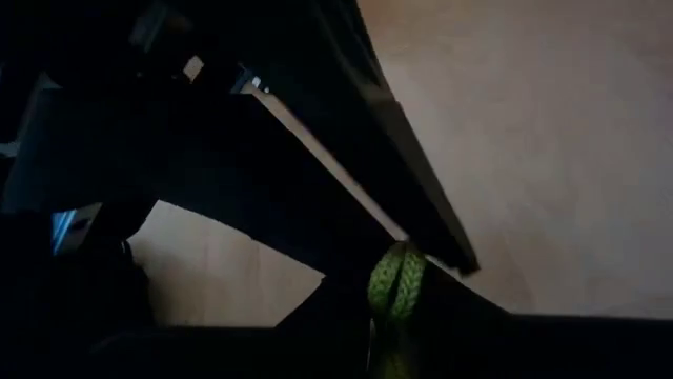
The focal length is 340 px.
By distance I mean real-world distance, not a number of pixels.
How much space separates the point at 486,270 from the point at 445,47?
14.2cm

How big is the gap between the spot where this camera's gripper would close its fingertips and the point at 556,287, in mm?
78

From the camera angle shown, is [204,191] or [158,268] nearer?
[204,191]

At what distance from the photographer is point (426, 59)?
21.7 centimetres

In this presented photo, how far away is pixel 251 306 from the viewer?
0.195 metres

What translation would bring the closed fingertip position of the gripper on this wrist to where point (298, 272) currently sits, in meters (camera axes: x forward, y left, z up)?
(0.082, 0.033, -0.026)

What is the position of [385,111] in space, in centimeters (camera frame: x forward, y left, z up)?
(7.0, -0.9, 1.7)

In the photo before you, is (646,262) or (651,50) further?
(651,50)

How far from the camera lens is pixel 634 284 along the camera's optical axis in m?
0.120

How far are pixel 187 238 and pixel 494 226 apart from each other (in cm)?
20.6

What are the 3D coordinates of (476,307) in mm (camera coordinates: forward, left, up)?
(61, -25, -21)

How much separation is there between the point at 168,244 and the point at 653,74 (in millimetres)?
302

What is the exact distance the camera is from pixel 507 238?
5.75 inches

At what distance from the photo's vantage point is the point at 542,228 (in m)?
0.141

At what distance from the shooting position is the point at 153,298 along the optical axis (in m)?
0.236

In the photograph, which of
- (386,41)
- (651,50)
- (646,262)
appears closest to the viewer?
(646,262)

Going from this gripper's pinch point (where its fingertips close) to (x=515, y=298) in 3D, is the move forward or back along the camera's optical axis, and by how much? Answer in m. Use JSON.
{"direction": "forward", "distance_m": 0.025}

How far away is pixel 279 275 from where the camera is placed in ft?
0.645

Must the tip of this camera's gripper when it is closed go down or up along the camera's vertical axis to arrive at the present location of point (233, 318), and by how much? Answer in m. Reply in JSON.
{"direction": "down", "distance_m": 0.054}

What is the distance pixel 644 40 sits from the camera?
156 millimetres

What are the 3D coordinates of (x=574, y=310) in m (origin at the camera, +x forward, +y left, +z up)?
(0.124, -0.087, -0.043)

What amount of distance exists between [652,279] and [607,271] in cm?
1.3

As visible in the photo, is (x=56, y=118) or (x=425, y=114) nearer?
(x=56, y=118)

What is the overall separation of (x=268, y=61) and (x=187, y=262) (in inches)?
8.26

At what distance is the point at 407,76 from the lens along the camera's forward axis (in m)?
0.217

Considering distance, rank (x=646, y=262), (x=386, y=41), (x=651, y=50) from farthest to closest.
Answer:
(x=386, y=41) > (x=651, y=50) > (x=646, y=262)
